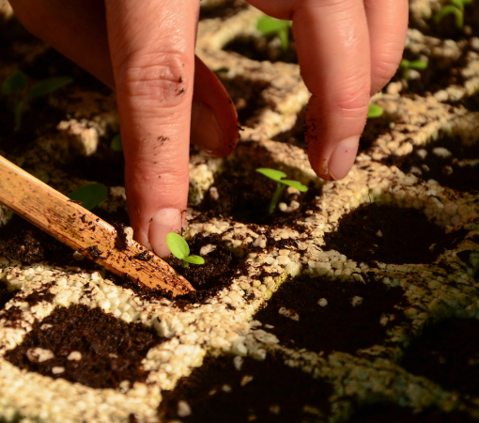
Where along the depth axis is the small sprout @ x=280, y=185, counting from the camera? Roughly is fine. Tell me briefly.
The small sprout @ x=280, y=185 is at a depth of 17cm.

